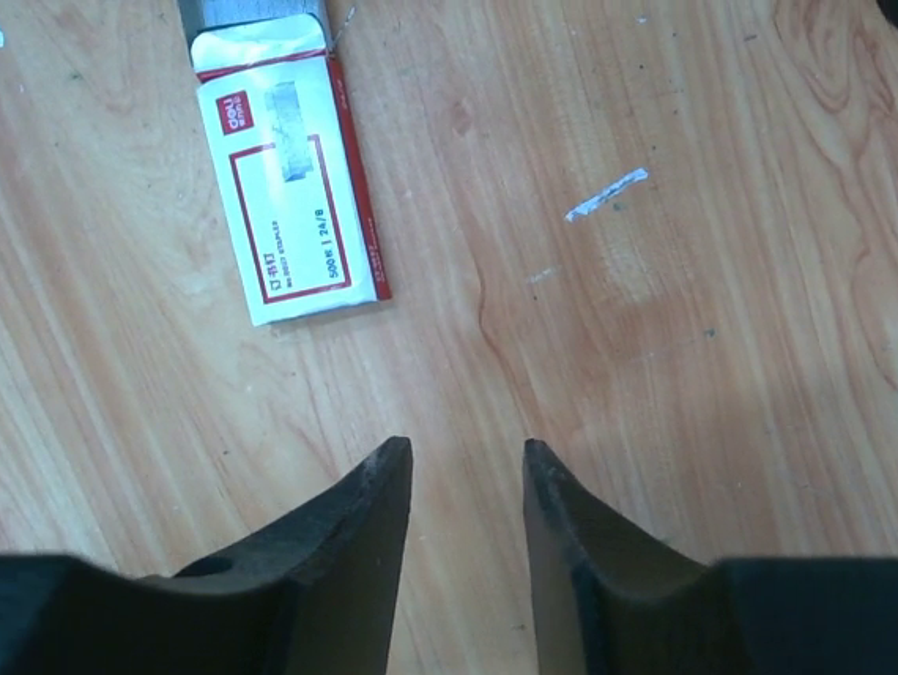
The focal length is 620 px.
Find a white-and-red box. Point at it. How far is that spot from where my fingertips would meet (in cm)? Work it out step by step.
Where the fingertips would meet: at (465, 455), depth ≈ 14.9 cm
White-and-red box: at (273, 103), depth ≈ 16.7 cm
Ahead = object depth - fingertip depth = 16.7 - 14.9 = 1.8 cm
Right of the fingertips ≈ -5.4 cm
Down from the fingertips ≈ -9.4 cm
Total distance = sqrt(ahead^2 + right^2 + down^2) = sqrt(1.8^2 + (-5.4)^2 + (-9.4)^2) = 11.0 cm
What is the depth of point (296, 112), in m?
0.17
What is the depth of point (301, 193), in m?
0.17
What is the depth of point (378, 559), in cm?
10.7
